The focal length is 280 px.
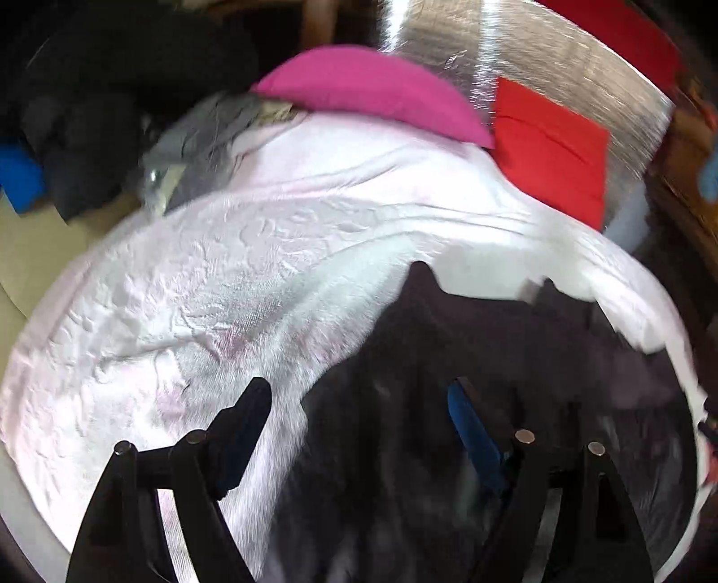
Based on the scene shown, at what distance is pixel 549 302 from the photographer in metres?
0.248

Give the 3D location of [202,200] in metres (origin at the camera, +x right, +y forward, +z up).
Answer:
(-0.239, 0.350, 0.166)

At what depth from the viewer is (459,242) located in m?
0.332

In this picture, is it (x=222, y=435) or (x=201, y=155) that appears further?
(x=201, y=155)

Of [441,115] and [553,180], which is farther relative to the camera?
[553,180]

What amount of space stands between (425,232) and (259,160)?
0.311 meters

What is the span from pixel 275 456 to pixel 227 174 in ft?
1.436

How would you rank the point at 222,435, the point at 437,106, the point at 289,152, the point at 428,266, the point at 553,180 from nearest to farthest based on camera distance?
the point at 222,435, the point at 428,266, the point at 437,106, the point at 289,152, the point at 553,180

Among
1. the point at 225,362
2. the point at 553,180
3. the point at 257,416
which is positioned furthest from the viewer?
the point at 553,180

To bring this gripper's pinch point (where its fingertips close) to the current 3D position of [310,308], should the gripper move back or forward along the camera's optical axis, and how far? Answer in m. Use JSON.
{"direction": "forward", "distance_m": 0.103}

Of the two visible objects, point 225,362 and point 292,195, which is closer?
point 225,362

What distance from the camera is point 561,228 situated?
1.374 feet

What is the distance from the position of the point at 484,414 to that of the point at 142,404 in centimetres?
23.5

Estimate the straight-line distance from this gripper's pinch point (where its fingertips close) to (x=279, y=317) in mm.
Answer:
118

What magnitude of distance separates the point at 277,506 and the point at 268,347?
0.390 ft

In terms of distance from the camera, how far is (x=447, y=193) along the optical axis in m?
0.390

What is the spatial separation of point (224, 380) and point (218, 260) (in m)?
0.145

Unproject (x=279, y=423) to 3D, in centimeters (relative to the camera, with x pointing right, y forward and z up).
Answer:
(-5.4, 17.2, -7.9)

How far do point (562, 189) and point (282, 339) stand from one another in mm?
727

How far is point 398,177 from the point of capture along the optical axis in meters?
0.392

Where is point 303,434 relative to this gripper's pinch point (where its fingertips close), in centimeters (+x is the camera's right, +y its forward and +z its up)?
(-3.6, 3.7, -4.9)

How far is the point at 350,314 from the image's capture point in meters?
0.237

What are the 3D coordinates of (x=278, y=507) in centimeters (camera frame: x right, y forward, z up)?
(-5.0, 13.5, -12.5)

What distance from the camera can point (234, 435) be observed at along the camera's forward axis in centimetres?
7.4

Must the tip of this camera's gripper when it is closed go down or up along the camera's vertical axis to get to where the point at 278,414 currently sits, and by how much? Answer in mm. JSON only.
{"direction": "down", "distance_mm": 39}

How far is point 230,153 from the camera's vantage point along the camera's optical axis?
0.385 m

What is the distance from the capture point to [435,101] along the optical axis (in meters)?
0.319
